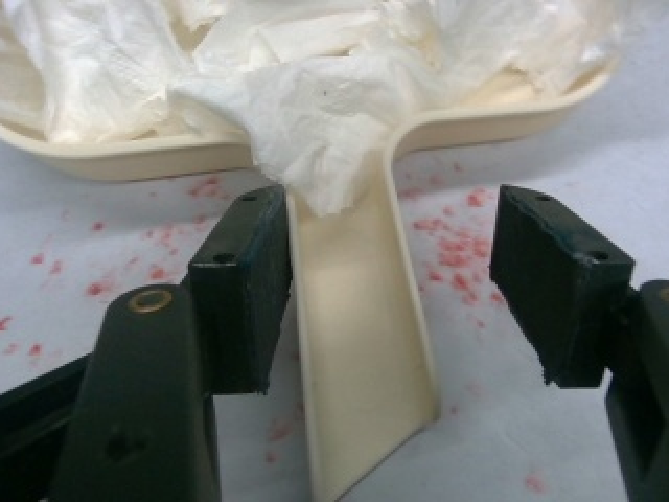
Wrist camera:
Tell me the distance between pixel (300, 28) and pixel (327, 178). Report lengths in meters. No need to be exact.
It comes to 0.04 metres.

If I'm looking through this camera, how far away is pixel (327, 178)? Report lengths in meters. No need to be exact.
0.10 metres, roughly.

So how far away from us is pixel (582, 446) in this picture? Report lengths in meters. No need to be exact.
0.11 metres.

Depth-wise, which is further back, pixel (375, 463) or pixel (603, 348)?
It would be pixel (375, 463).

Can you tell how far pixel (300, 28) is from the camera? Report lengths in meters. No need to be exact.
About 0.12 metres from the camera.

